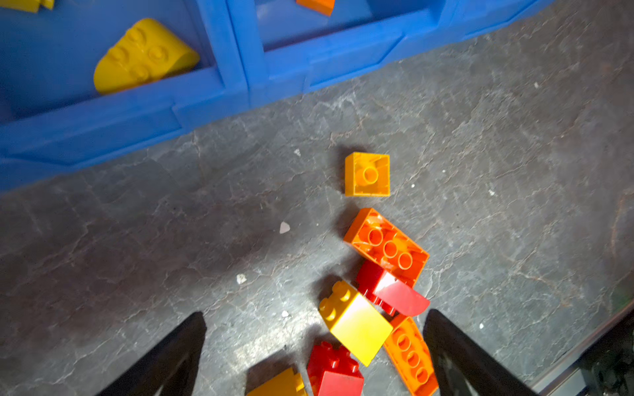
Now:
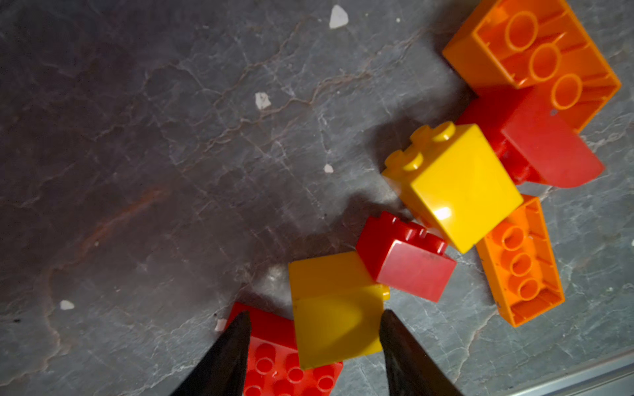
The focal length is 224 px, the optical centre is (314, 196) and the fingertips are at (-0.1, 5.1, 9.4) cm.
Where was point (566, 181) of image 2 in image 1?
[415, 312]
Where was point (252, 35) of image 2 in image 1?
[235, 243]
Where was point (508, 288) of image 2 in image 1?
[411, 376]
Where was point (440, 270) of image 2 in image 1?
[355, 386]
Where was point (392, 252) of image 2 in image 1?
[324, 380]
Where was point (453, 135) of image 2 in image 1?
[349, 297]
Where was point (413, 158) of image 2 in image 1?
[331, 311]
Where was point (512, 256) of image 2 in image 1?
[406, 354]
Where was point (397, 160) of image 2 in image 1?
[324, 309]
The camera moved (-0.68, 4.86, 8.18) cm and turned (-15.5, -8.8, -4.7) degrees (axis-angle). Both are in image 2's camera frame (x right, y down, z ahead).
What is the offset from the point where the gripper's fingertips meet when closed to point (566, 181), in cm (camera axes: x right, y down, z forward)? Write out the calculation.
In image 1: (415, 312)
Lens distortion: small
With the camera's turn undone = (415, 312) rotated by (15.5, 8.8, 4.7) degrees = (439, 258)
Disparity in x = 439 - 566 = -127 px
Pixels from centre = 439 - 314 = 125 px
Depth = (focal length * move right - pixels from centre * move ahead) / disparity = (224 * (-0.68) - 125 * 8.18) / (-127) = (-152.32 - 1022.5) / (-127) = -1174.82 / (-127) = 9.3 cm
Right of the camera = (x - centre x) * depth / focal length = (566 - 314) * 9.3 / 224 = 10.5 cm
Down from the camera = (y - centre y) * depth / focal length = (181 - 196) * 9.3 / 224 = -0.6 cm
From the fingertips = (right, down, depth) - fingertips = (10.5, -0.6, 9.3) - (-0.1, 5.1, 9.4) = (10.6, -5.7, -0.1) cm
Is that point where the fingertips would close? no
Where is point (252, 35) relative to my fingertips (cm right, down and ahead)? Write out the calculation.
In image 1: (235, 243)
Lens distortion: small, but non-square pixels can throw off triangulation
Depth by eye ~ 9.9 cm
Right of the camera ~ -2.8 cm
Down from the camera ~ -6.7 cm
From the fingertips = (right, down, depth) - fingertips = (-2.8, -6.7, 9.9) - (-0.1, 5.1, 9.4) = (-2.7, -11.8, 0.5) cm
Is that point where the fingertips would close? no
